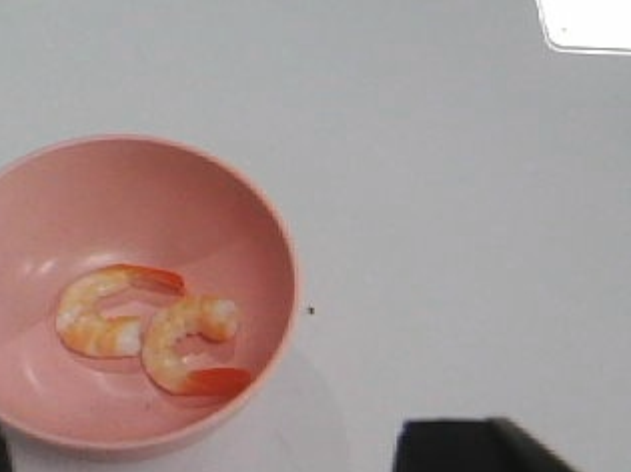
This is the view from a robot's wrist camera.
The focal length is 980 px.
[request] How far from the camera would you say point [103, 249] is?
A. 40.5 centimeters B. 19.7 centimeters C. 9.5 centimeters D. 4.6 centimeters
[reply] A.
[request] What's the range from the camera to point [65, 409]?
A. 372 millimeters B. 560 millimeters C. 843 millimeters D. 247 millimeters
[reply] A.
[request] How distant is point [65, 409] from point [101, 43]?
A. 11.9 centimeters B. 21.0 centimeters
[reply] B.
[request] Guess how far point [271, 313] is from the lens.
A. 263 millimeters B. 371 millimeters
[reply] B.
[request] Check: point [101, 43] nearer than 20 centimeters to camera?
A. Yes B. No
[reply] B.
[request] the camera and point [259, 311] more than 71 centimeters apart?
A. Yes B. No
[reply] B.
